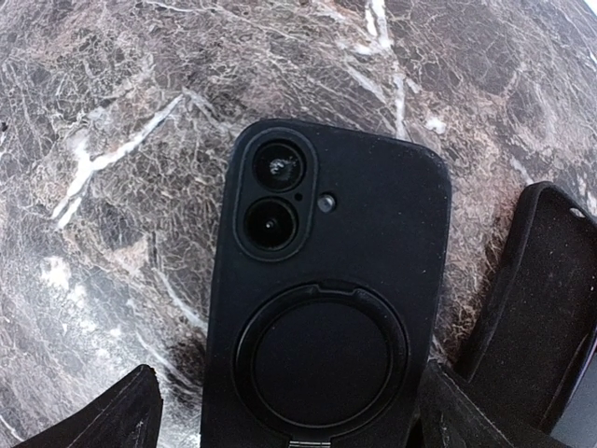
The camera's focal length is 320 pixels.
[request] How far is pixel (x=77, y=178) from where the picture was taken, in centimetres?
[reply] The depth is 10.5 centimetres.
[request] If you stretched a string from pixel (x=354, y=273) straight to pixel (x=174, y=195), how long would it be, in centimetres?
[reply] That's roughly 6.6 centimetres.
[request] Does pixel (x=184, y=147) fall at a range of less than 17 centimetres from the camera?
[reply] Yes.
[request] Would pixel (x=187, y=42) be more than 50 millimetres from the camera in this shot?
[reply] Yes.
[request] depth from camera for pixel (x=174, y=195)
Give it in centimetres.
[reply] It's about 10.6 centimetres away.
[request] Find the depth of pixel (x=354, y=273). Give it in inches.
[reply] Its depth is about 3.8 inches.
